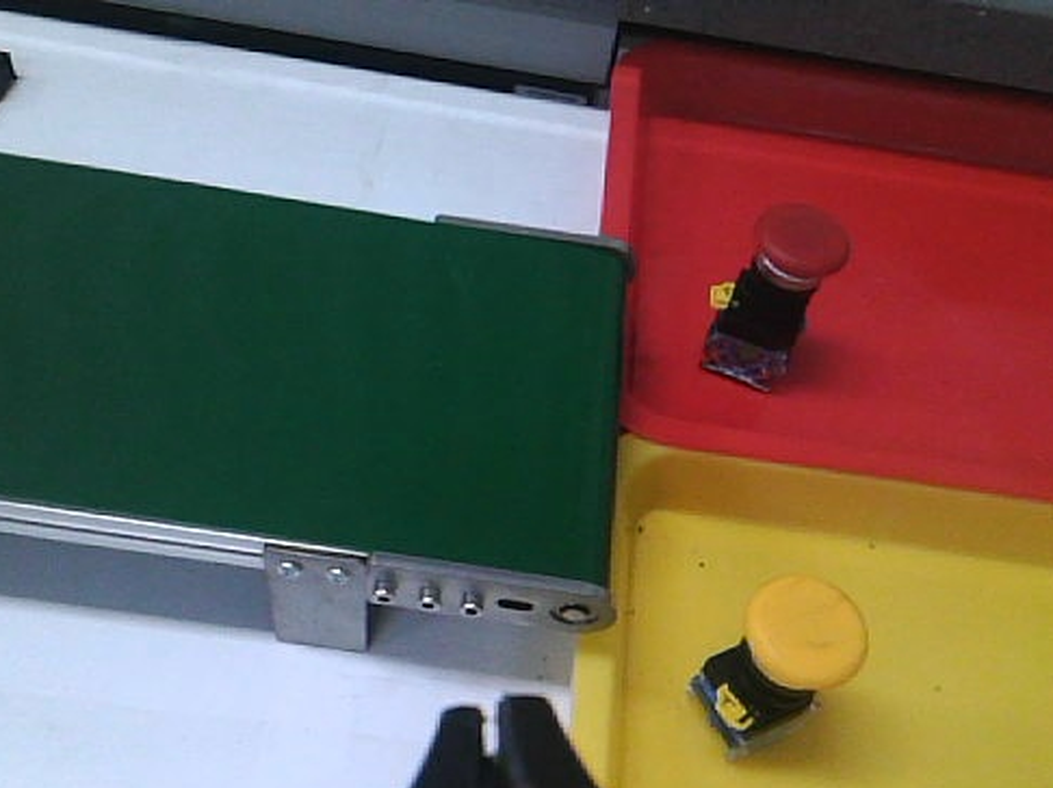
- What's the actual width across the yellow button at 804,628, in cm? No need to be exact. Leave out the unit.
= 4
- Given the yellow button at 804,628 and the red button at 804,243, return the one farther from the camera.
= red button
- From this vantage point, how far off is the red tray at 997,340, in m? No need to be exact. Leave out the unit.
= 0.50
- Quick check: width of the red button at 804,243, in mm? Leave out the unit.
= 35
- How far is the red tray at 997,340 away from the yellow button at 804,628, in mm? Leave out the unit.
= 248
